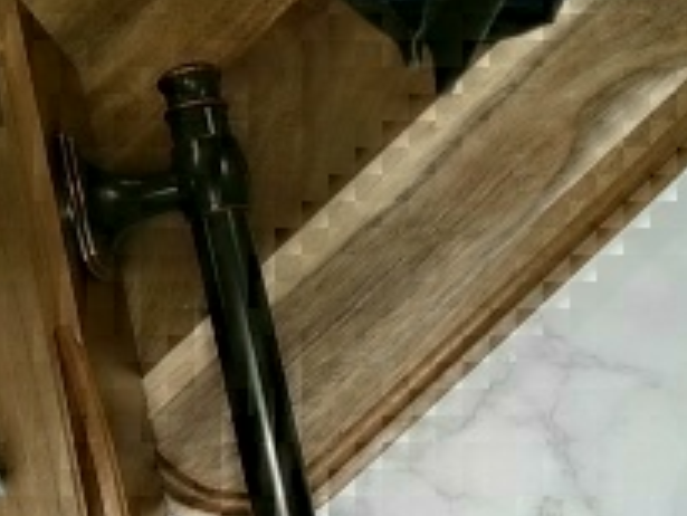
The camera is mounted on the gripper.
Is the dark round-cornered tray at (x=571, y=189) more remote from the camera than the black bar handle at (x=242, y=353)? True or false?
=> True
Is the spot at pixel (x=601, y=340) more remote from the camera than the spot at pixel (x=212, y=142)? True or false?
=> True
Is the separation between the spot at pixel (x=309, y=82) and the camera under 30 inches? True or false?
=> True
